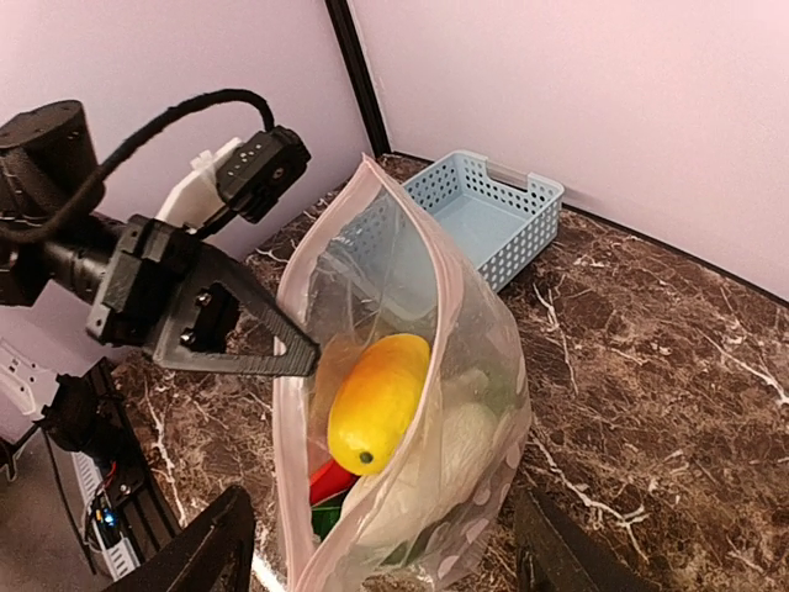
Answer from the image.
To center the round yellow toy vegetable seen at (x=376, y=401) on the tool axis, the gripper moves 0.004 metres to the left and 0.058 metres down.
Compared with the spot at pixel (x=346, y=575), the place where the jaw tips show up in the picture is higher.
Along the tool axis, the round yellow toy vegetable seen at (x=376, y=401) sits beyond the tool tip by 0.114 metres.
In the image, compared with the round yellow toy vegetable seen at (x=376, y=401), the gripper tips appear lower.
